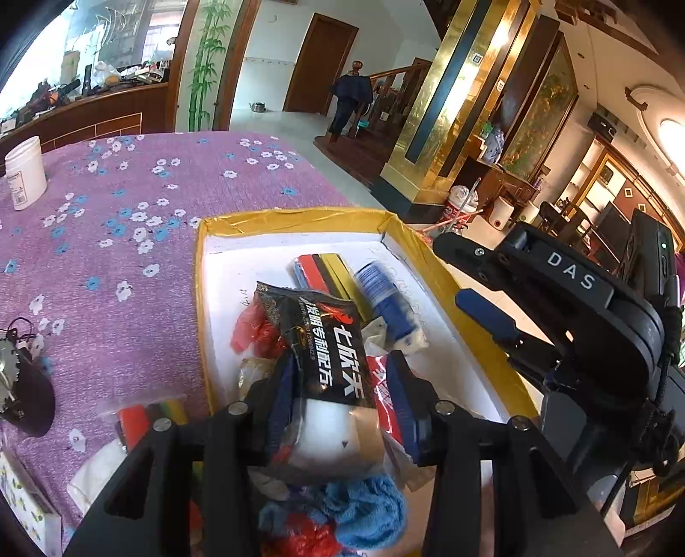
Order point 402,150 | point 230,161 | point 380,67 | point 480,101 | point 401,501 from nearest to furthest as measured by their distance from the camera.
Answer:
point 401,501 < point 230,161 < point 480,101 < point 402,150 < point 380,67

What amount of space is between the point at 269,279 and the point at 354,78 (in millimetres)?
3002

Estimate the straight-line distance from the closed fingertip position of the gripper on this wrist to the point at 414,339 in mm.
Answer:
77

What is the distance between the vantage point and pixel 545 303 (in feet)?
0.272

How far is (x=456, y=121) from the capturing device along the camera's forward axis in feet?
4.856

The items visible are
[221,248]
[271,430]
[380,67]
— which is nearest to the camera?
[271,430]

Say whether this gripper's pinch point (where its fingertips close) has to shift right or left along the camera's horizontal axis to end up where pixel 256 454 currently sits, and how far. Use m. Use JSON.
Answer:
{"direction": "left", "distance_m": 0.025}

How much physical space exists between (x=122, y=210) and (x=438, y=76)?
212.4 cm

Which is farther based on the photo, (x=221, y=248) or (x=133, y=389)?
(x=221, y=248)

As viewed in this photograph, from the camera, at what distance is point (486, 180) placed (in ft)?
7.062

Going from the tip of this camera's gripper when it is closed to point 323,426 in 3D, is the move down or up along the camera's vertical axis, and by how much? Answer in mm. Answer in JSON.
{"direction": "down", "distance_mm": 26}

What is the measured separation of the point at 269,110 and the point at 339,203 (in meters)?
4.544

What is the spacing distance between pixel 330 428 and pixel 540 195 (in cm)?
519.7

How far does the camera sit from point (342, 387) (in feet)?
0.393

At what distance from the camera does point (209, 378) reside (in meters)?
0.135

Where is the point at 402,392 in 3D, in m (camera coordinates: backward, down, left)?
(-0.088, 0.037, -0.022)

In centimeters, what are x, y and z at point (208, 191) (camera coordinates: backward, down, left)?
(-32.0, -13.7, 18.9)

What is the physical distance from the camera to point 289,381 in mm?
99

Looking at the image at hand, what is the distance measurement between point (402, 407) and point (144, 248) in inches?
11.05

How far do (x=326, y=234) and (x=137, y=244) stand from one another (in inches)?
8.52

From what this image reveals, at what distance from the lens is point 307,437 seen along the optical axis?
0.101m

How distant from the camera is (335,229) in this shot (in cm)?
29.5

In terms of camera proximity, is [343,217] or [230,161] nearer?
[343,217]

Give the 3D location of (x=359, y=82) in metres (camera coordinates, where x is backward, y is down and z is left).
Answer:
(-2.214, -2.241, -0.197)

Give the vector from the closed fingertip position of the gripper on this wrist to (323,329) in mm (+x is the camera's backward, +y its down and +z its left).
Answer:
(-11, -13, 9)

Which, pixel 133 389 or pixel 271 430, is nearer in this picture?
pixel 271 430

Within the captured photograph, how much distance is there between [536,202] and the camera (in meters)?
3.601
